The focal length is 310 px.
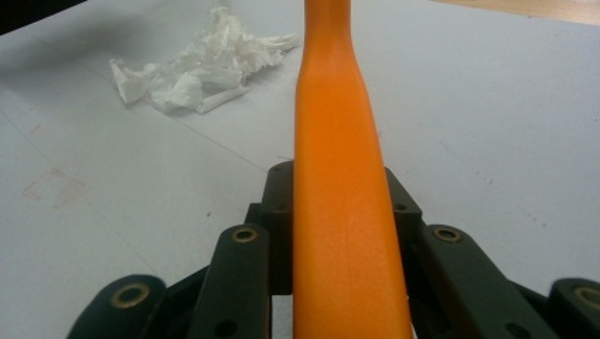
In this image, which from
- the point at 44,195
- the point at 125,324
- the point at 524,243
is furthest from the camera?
the point at 44,195

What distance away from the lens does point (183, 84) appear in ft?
0.864

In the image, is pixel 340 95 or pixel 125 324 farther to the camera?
pixel 340 95

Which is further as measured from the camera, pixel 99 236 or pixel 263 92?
pixel 263 92

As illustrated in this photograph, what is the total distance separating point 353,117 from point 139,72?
301 millimetres

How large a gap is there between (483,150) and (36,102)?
41.1 centimetres

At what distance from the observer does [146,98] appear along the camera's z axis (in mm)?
295

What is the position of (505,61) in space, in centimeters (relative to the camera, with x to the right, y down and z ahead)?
(18.1, -9.5, 26.8)

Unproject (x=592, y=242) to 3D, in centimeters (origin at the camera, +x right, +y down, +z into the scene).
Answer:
(15.3, 3.8, 16.0)

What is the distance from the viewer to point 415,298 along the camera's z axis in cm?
7.2

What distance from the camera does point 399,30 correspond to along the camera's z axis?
32.3 centimetres

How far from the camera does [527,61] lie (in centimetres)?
26.4

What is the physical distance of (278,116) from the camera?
253 millimetres

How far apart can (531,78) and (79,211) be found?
0.359 meters

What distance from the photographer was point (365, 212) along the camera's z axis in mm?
73

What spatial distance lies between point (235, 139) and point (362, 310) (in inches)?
7.83

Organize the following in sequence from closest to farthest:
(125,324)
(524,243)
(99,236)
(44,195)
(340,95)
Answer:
1. (125,324)
2. (340,95)
3. (524,243)
4. (99,236)
5. (44,195)

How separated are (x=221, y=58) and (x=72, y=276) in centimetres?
18.7

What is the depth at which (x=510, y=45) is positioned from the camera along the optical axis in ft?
0.924

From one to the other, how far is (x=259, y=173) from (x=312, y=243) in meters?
0.151

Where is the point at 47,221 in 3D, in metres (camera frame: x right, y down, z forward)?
(-0.173, 0.036, 0.210)

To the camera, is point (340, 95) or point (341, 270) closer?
point (341, 270)

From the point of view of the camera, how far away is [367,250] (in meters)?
0.067
